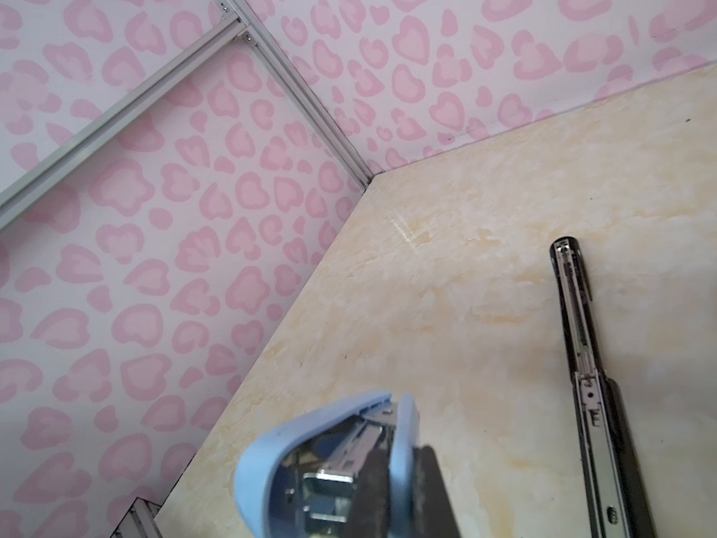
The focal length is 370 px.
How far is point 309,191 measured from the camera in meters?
0.86

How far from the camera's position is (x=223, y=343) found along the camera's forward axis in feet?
2.43

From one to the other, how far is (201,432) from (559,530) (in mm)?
634

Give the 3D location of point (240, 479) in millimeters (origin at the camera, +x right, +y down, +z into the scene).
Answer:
(-30, 51, 102)

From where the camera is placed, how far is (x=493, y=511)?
27.7 centimetres

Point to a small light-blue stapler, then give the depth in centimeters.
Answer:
(328, 465), 9.8 centimeters

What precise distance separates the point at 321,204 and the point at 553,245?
0.60 meters

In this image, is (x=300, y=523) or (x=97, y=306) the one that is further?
(x=97, y=306)

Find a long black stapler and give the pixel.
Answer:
(587, 384)

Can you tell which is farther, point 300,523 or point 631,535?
point 631,535

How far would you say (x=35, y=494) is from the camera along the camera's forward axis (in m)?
0.58

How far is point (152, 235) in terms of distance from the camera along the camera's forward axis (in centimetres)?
67.6

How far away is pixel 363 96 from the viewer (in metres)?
0.77

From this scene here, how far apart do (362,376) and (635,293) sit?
30.6 cm

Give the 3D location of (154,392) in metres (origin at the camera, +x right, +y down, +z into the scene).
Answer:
(-0.337, 0.193, 0.672)

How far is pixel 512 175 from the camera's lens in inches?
20.42

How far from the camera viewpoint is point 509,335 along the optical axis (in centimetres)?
35.9

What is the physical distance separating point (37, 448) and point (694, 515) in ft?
2.49

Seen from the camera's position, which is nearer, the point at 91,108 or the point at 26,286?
the point at 26,286
